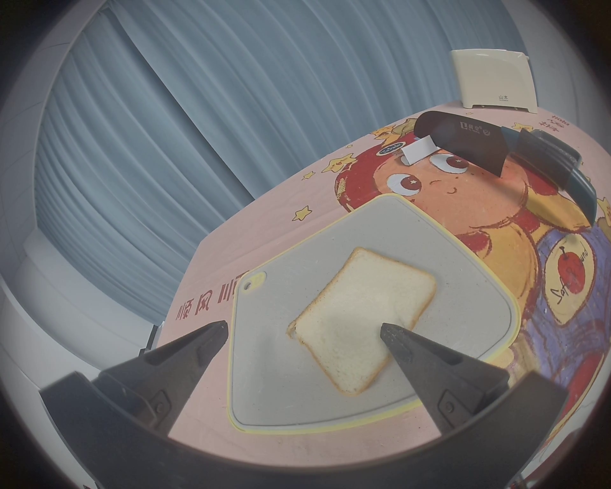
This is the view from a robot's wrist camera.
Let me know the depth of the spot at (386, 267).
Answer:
126 mm.
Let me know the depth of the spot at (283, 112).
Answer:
689 mm.
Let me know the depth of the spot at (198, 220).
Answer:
1016 mm.
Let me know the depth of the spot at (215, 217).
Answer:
1008 mm.
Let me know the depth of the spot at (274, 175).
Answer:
890 mm.
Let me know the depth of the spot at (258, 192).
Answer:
912 mm.
